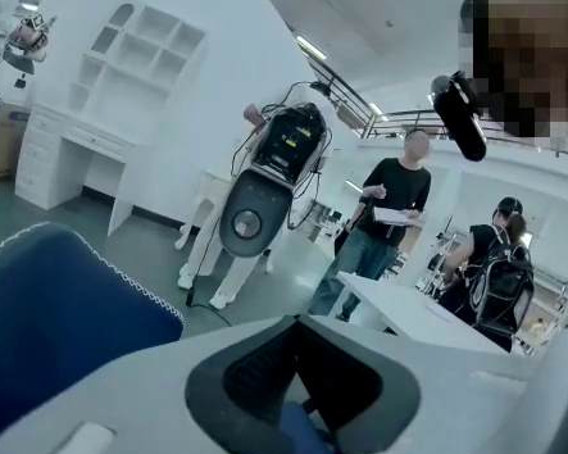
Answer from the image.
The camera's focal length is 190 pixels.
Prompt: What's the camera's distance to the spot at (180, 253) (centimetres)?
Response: 166 cm

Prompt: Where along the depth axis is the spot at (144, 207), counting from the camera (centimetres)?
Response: 183 cm

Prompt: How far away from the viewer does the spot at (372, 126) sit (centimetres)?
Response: 423 cm

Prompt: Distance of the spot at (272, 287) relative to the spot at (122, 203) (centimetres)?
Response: 159 cm

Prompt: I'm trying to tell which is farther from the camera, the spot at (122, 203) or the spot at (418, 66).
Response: the spot at (418, 66)

